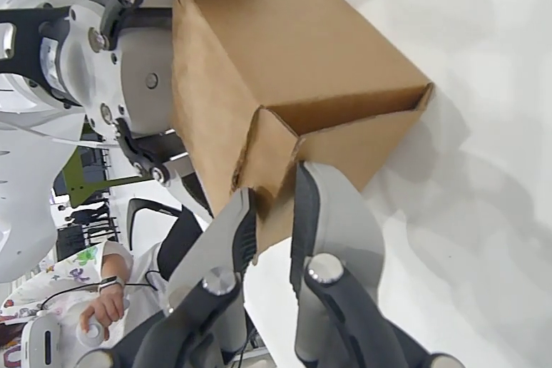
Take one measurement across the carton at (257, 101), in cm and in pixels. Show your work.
Actual size ≈ 11.0 cm
Edge pixels: (195, 169), (349, 3)
Apparent size = √((349 − 195)² + (169 − 3)²) = 226 px
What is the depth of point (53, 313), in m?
0.816
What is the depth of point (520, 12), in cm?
10.5
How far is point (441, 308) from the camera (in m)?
0.160
